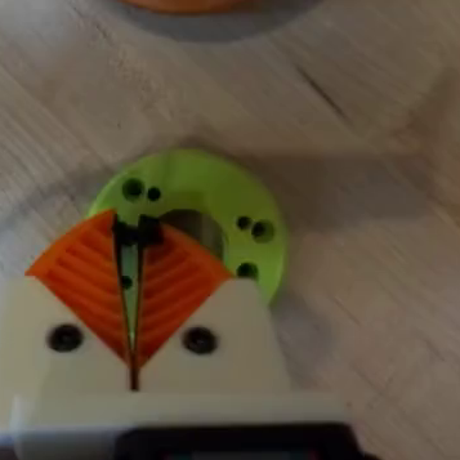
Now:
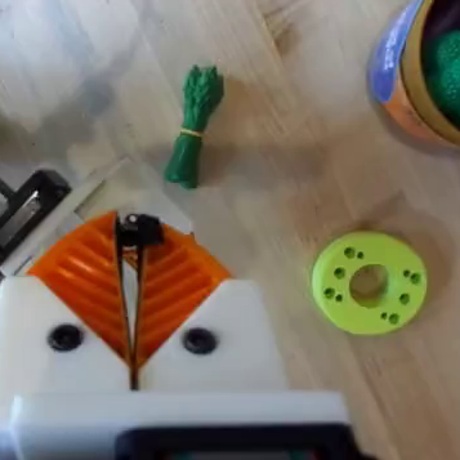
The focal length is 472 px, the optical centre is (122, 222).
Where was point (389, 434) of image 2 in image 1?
out of view
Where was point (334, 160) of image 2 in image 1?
[68, 106]
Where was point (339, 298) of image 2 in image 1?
hidden
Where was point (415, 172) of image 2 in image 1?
[211, 77]
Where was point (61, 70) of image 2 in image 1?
out of view
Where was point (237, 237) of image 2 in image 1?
out of view
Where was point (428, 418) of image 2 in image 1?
out of view
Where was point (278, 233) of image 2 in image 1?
[26, 265]
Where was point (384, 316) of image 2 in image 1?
hidden
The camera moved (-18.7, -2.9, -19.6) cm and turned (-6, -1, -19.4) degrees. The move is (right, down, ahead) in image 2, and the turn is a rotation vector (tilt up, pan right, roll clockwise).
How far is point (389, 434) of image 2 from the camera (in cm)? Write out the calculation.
Same point in image 1: out of view, so can't triangulate
Depth ≈ 44.0 cm
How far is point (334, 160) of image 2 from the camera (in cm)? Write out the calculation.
Same point in image 1: (68, 106)
Lens distortion: small
Corrected for the turn = (68, 106) rotated by (6, 1, 19.4) degrees = (126, 43)
Shift in x = 126 - 334 = -208 px
Pixels from centre = 126 - 122 = 4 px
Depth = (focal length * move right - pixels from centre * move ahead) / shift = (472 * (-18.7) - 4 * (-19.6)) / (-208) = (-8826.4 - (-78.4)) / (-208) = -8748 / (-208) = 42.1 cm
